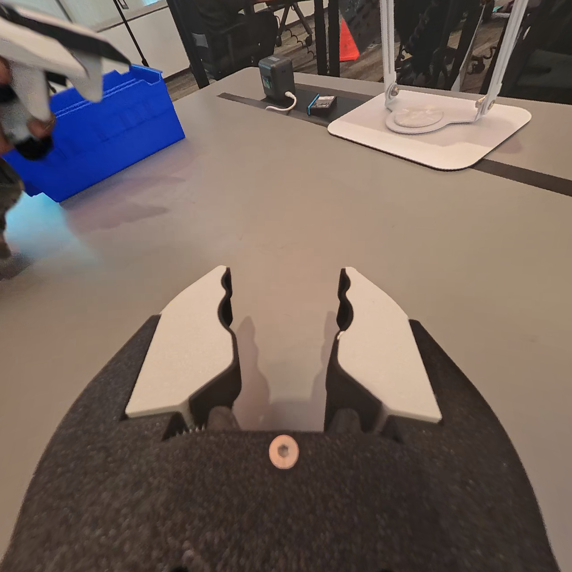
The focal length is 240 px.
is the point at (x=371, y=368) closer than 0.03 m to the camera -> No.
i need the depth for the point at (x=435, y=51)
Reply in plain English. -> Somewhere near 1.687 m.
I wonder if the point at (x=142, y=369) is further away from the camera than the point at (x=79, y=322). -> No.
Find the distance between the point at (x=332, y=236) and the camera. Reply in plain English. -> 0.253 m or so.
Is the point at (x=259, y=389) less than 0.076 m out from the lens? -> No.
